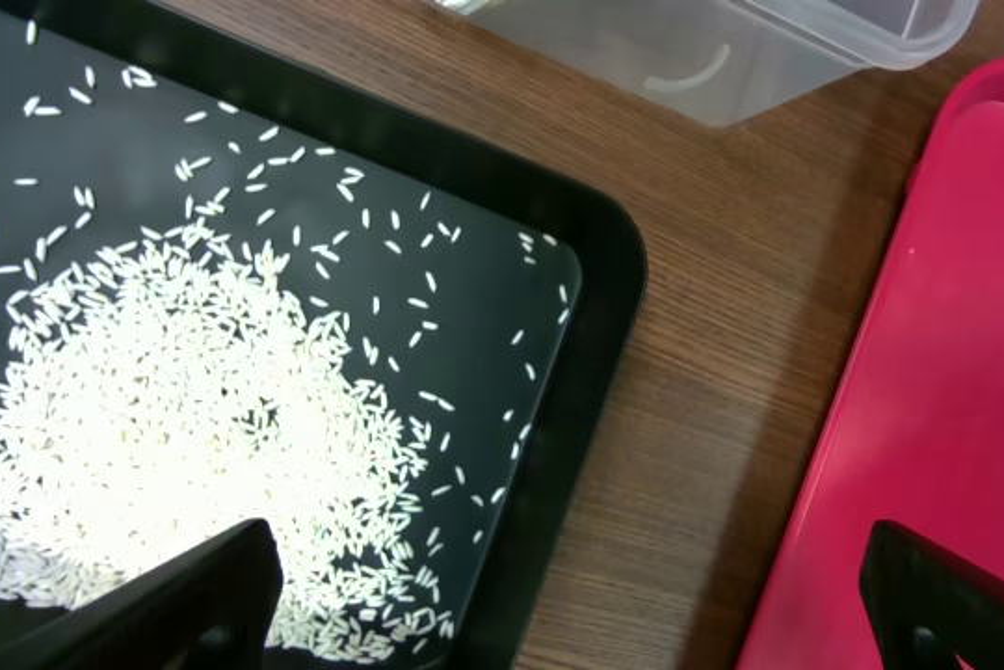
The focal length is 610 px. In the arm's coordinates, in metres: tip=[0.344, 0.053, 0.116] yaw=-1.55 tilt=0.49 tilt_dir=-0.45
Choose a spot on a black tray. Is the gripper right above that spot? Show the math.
Black tray: pixel (134, 30)
Spot straight below the gripper: (489, 424)
Error right in the image ≈ -0.104 m
Error up in the image ≈ 0.117 m
Image right, in the arm's axes = (cos(yaw), sin(yaw)) = (cos(-1.55), sin(-1.55)) = (0.021, -1.000)
Image up, in the arm's axes = (-sin(yaw), cos(yaw)) = (1.000, 0.021)
Move = error right × image right + error up × image up = -0.104 × (0.021, -1.000) + 0.117 × (1.000, 0.021) = (0.115, 0.106) m
Goal = tip + move = (0.344, 0.053) + (0.115, 0.106) = (0.459, 0.159) m
Length of the move = √(0.115² + 0.106²) = 0.156 m
Lined up (within 0.02 m)? 0.156 ≥ 0.02, so no
